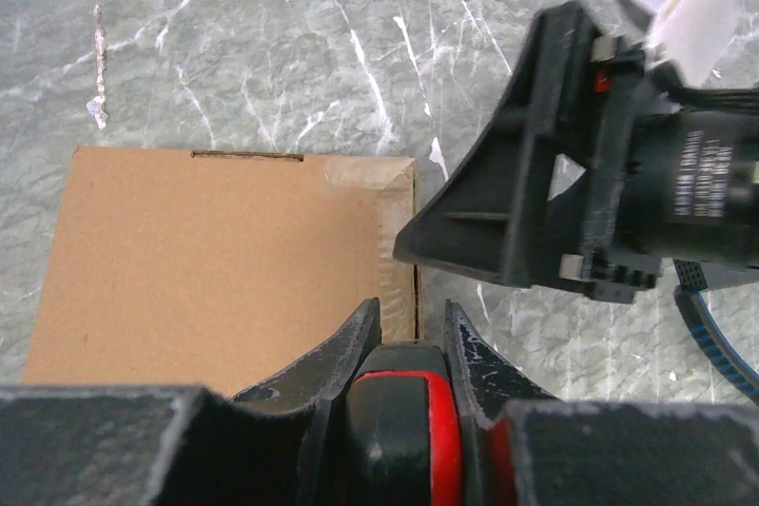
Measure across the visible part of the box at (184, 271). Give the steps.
True span ≈ 17.9 cm
Opposite edges: (48, 267), (414, 280)
Apparent span = √((414 − 48)² + (280 − 267)²) = 366 px
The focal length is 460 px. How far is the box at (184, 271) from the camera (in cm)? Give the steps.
Depth = focal length × true span / apparent span = 460 × 17.9 / 366 = 22.5 cm
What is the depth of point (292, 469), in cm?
5.5
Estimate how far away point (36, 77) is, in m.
0.31
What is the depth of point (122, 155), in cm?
23.7
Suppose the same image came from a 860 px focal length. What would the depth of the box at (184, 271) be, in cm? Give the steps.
Depth = focal length × true span / apparent span = 860 × 17.9 / 366 = 42.1 cm
